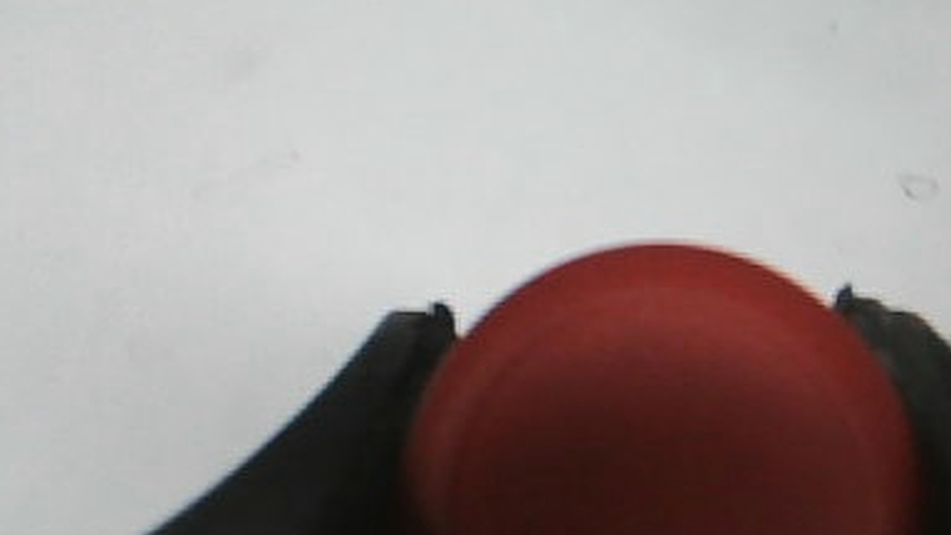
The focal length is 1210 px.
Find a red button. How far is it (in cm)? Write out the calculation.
Pixel: (662, 466)
Edges: (404, 504), (920, 504)
Span in the image = 920 − 404 = 516 px
Real span ≈ 4.0 cm
Depth = focal length × real span / span in the image = 1210 × 4.0 / 516 = 9.4 cm
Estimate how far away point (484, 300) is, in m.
0.280
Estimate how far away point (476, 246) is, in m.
0.284
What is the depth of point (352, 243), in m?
0.281
